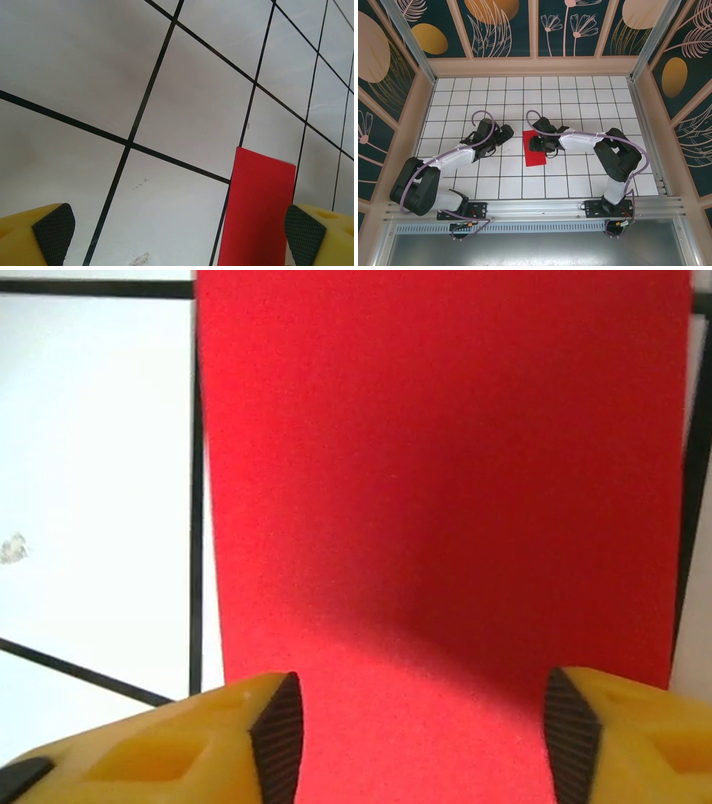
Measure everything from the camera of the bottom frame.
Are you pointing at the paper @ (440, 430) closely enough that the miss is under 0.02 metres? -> No
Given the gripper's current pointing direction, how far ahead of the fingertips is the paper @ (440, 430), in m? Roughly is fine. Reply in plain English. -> Counting only the direction the gripper points, the paper @ (440, 430) is ahead of the jaw tips by 0.03 metres.
